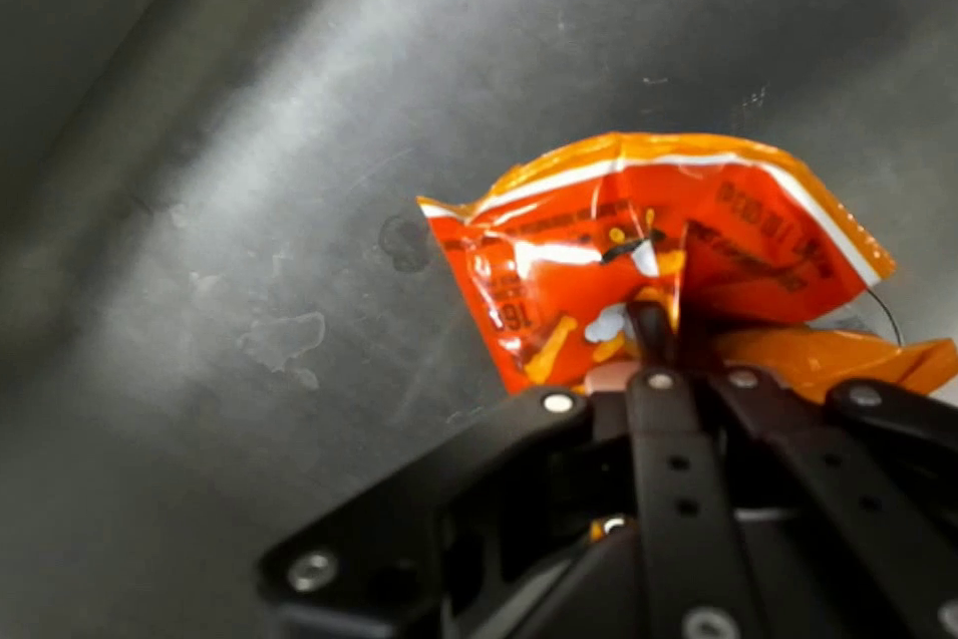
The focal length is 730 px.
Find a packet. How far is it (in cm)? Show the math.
Pixel: (638, 214)
Edges: (463, 294), (829, 193)
Span in the image = sqrt((829 - 463)^2 + (294 - 193)^2) = 380 px
Actual span: about 8.1 cm
Depth = focal length * actual span / span in the image = 730 * 8.1 / 380 = 15.6 cm
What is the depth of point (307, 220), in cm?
28.2
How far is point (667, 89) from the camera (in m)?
0.27
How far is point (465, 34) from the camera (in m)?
0.26
